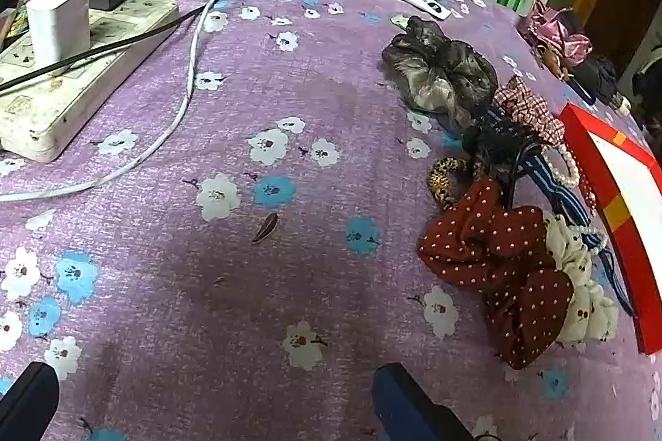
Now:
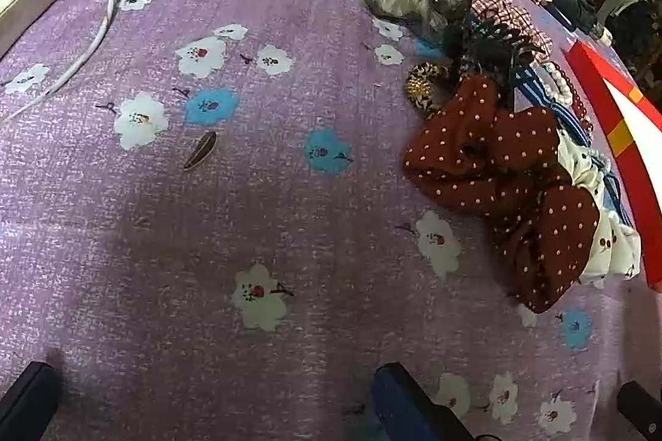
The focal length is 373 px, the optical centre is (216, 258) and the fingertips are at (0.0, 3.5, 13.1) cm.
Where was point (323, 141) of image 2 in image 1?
[359, 227]
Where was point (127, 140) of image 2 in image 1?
[207, 212]
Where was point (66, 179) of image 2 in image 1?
[157, 238]
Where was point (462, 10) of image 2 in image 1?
[483, 105]
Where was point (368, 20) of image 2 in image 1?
[403, 115]
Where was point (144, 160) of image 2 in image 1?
[221, 231]
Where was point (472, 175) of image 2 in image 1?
[471, 260]
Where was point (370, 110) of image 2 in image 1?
[398, 200]
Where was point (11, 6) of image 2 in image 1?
[104, 73]
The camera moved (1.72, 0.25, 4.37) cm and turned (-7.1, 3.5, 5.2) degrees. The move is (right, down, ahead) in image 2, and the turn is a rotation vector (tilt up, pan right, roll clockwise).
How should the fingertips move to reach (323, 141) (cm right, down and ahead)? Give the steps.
Match in image 1: (359, 227)
Lens distortion: too large to triangulate
Estimated depth ≈ 14.5 cm
Right of the camera ≈ 4.4 cm
Down from the camera ≈ -4.8 cm
From the fingertips = (right, down, depth) - fingertips = (4.4, -4.8, 14.5) - (0.0, 3.5, 13.1) = (4.4, -8.3, 1.4) cm
Between the fingers? no
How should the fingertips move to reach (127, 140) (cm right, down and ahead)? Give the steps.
Match in image 1: (207, 212)
Lens distortion: too large to triangulate
Estimated depth ≈ 14.4 cm
Right of the camera ≈ -3.6 cm
Down from the camera ≈ -4.8 cm
From the fingertips = (right, down, depth) - fingertips = (-3.6, -4.8, 14.4) - (0.0, 3.5, 13.1) = (-3.6, -8.3, 1.3) cm
Between the fingers? no
